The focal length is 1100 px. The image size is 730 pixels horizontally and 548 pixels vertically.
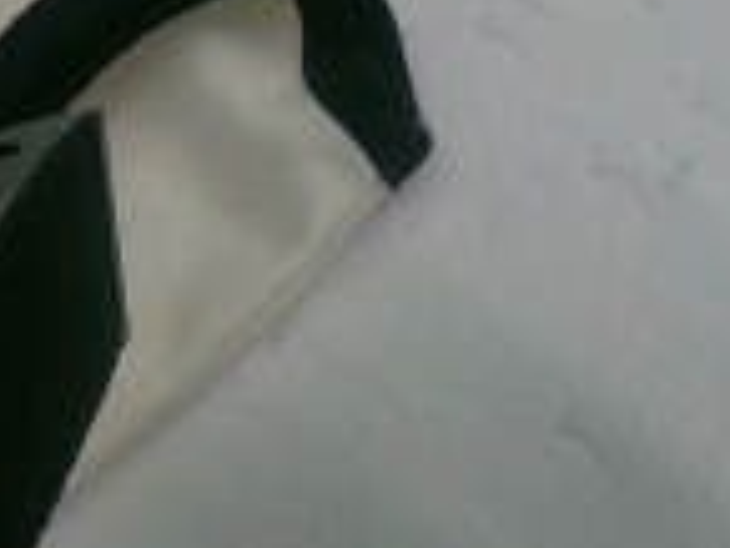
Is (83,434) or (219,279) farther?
(219,279)

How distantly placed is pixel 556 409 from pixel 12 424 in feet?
0.254

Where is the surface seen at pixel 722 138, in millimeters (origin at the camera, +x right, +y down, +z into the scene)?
(53, -20, 159)

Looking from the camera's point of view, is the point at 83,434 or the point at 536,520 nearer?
the point at 83,434

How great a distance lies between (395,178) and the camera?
15.1 centimetres

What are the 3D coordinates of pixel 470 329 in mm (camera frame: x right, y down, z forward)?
(14, 7, 145)

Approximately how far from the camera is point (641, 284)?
5.83 inches

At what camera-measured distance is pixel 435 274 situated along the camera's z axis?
5.84 inches

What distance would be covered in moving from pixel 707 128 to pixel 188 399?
0.084 m

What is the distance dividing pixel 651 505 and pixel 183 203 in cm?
7.2

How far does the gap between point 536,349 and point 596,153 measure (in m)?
0.033

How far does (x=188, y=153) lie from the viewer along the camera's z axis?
0.153 metres

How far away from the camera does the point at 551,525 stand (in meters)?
0.133

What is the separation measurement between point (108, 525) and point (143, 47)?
6.5 centimetres

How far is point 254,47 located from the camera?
0.153m

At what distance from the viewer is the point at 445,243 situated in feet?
0.494

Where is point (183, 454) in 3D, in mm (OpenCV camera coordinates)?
(-22, 22, 136)

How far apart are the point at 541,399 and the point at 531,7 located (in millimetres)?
65

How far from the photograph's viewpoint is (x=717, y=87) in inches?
6.40

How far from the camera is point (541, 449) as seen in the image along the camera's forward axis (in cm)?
13.7
